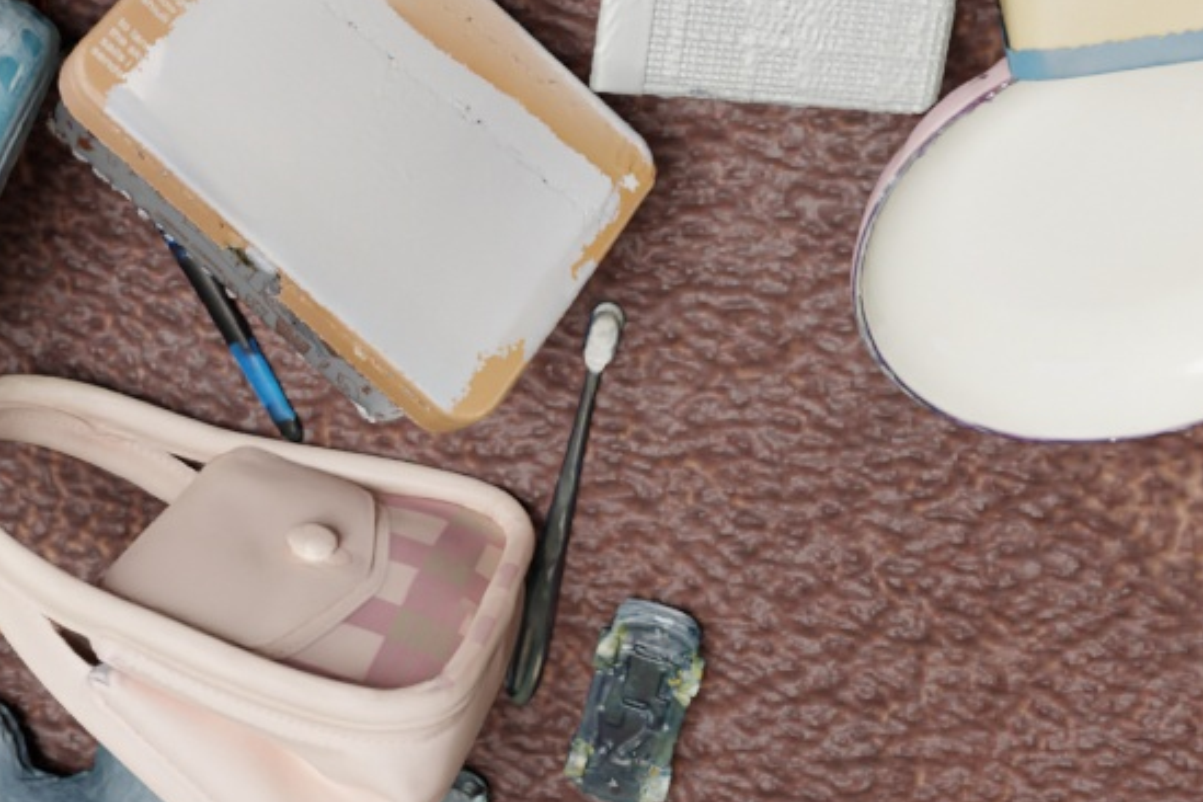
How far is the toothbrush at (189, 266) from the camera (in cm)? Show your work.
Edges: (59, 105), (304, 439)
True size across the view: about 16.6 cm
Apparent size = sqrt((304 - 59)^2 + (439 - 105)^2) = 414 px
Focal length: about 2010 px
Depth = focal length * true size / apparent size = 2010 * 16.6 / 414 = 80.6 cm
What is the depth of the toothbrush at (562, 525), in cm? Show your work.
Edges: (610, 302), (517, 702)
True size across the view: about 16.4 cm
Apparent size = sqrt((610 - 517)^2 + (702 - 302)^2) = 411 px
Depth = focal length * true size / apparent size = 2010 * 16.4 / 411 = 80.2 cm
